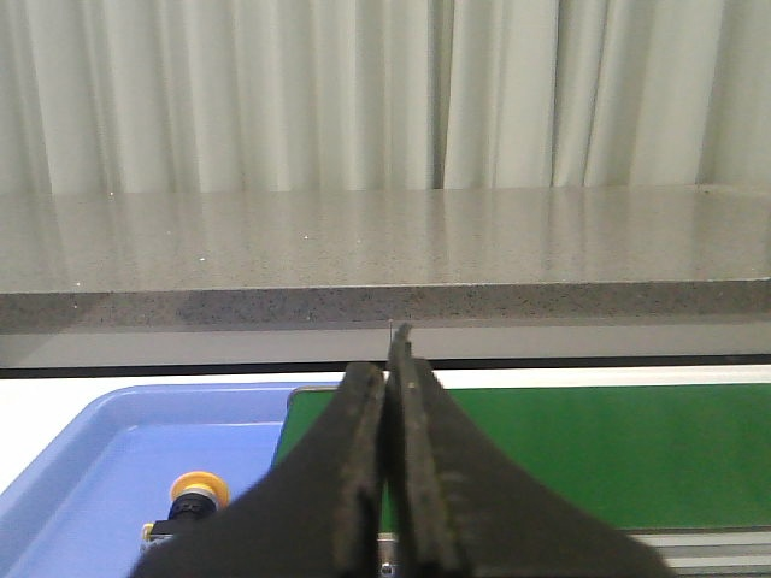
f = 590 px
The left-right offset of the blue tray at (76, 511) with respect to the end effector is 211mm to the left.
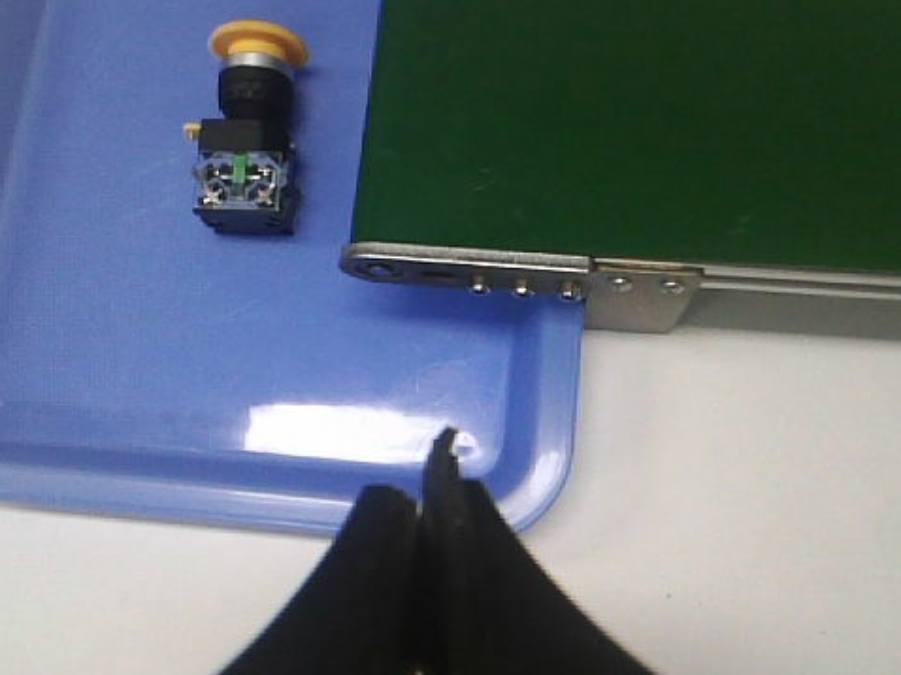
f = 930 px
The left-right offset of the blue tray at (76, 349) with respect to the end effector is 129mm to the left.
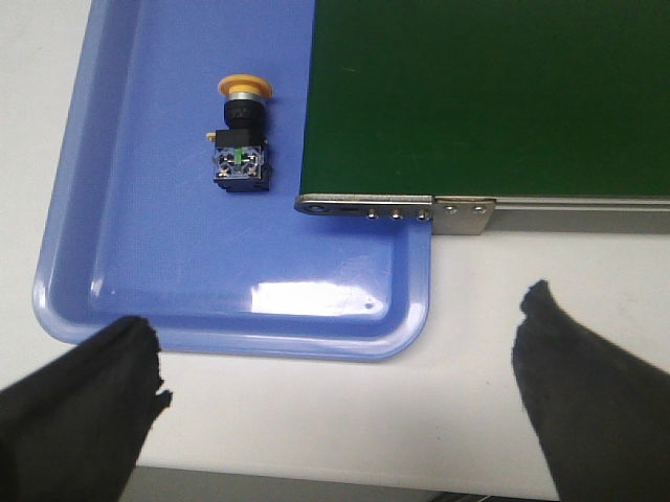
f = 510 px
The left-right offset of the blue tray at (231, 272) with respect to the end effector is 68mm to the left.
